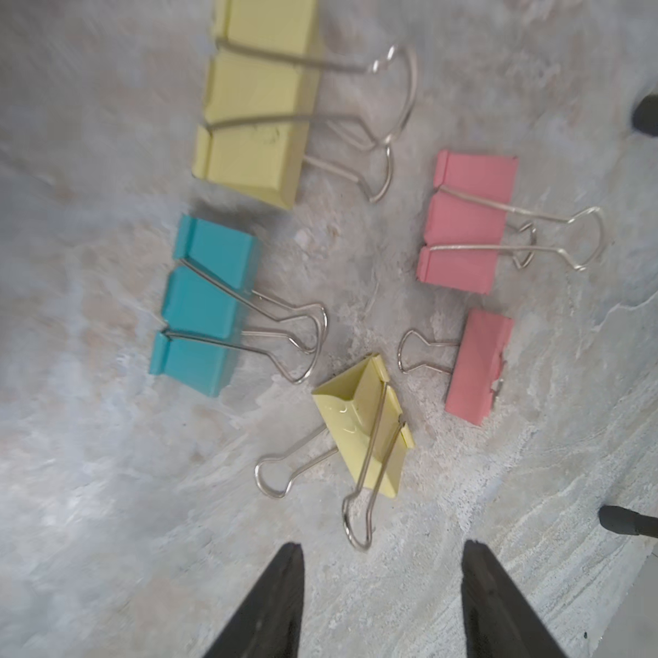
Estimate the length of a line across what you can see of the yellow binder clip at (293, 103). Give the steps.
Actual span: about 7.4 cm
Opposite edges: (205, 91), (408, 119)
Span in the image = sqrt((408 - 205)^2 + (119 - 91)^2) = 205 px
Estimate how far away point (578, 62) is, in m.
0.179
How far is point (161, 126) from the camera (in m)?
0.116
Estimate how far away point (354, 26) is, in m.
0.133
